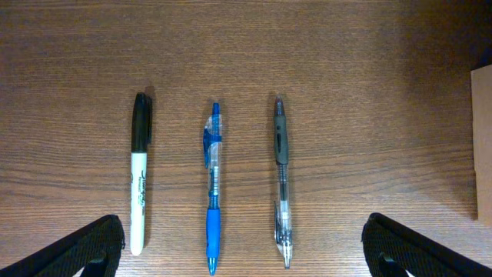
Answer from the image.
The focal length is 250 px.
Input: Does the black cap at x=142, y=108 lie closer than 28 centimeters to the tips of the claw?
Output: yes
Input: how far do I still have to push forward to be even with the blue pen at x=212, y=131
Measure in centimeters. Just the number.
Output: 11.9
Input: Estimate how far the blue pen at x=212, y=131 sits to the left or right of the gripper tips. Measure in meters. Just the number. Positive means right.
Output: -0.028
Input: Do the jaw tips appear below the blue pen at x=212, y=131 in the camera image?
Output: yes
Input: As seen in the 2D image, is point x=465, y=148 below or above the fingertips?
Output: above
